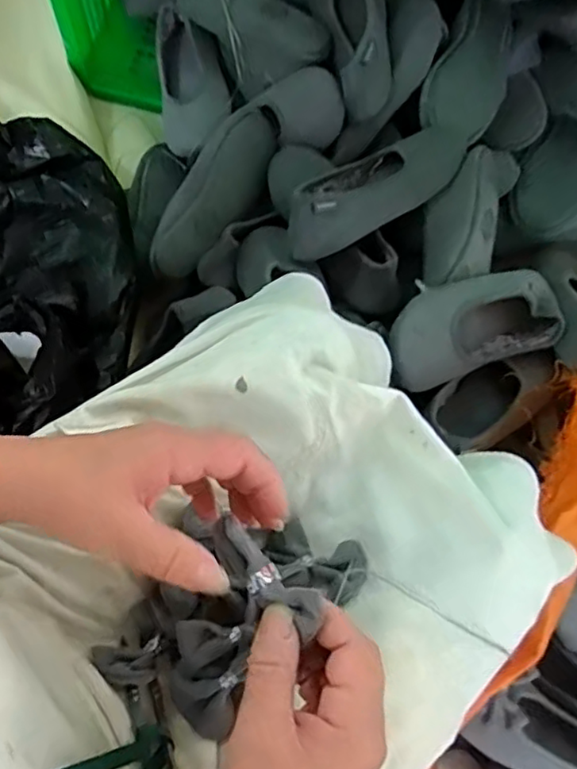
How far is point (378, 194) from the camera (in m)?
0.694
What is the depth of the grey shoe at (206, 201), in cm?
78.7
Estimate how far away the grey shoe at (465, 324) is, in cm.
69.1
